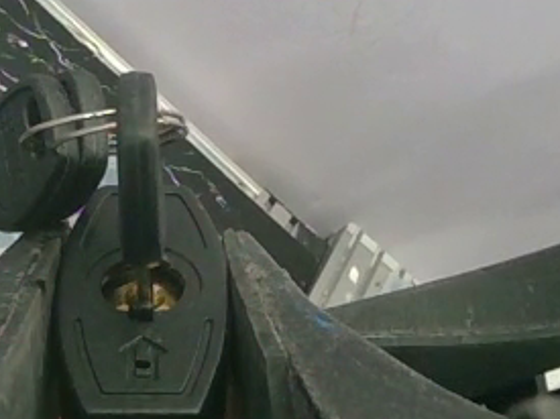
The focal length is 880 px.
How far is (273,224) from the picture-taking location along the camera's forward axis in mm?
866

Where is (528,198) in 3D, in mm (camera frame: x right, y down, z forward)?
(213, -12, 807)

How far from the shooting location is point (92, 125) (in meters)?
0.13

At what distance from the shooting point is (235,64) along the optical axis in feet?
2.72

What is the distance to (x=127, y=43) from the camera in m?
0.86

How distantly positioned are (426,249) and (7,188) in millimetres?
775

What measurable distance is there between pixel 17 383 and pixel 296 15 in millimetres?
703

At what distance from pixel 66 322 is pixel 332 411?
0.171 ft

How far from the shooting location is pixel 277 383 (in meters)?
0.10

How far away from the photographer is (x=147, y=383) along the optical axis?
0.11m

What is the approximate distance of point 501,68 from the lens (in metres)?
0.74

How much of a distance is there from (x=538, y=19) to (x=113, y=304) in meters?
0.64

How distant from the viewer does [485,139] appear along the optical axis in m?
0.78

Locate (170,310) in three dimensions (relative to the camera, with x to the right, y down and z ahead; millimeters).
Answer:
(-15, 14, 120)

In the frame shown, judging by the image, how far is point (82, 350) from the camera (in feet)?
0.38

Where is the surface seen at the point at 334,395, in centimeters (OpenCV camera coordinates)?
(0.5, 1.6, 8.1)

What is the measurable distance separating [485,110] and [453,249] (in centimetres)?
16.1

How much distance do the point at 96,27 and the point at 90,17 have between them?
12 mm
